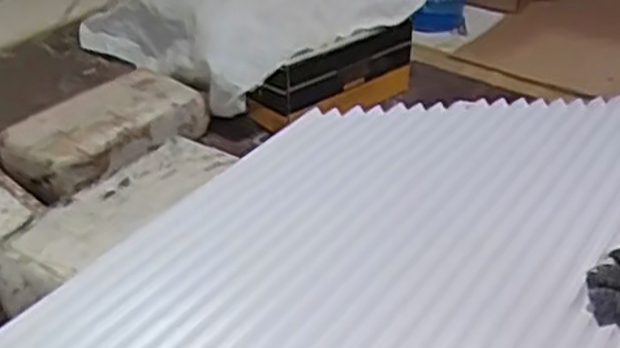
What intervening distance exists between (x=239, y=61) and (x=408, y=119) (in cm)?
23.8

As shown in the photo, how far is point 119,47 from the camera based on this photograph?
1099 millimetres

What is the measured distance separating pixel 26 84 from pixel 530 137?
637 mm

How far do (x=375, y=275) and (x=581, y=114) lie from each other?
1.271ft

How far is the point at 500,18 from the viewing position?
134.4 centimetres

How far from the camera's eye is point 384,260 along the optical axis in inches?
25.45

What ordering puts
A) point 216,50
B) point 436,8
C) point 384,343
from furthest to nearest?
point 436,8 → point 216,50 → point 384,343

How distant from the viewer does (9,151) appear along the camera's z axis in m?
0.847

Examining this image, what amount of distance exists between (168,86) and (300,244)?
0.370 meters

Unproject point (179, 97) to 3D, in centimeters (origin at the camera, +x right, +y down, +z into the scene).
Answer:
(-14.7, -8.7, 91.6)

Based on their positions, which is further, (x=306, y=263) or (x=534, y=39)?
(x=534, y=39)

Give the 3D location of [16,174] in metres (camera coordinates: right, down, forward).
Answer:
(-0.301, 0.000, 0.835)

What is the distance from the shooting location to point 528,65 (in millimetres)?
1329

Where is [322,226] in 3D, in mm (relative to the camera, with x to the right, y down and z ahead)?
(10, 43, 662)

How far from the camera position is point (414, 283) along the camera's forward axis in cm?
63.0

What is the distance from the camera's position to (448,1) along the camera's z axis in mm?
1278

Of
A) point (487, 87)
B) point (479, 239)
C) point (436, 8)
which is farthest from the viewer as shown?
point (436, 8)

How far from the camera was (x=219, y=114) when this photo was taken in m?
0.946

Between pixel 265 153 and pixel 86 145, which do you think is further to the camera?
pixel 86 145

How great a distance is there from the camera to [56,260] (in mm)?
609

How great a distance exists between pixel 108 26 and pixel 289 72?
1.103 ft

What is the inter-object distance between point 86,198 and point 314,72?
0.371 m

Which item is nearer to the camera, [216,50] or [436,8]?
[216,50]
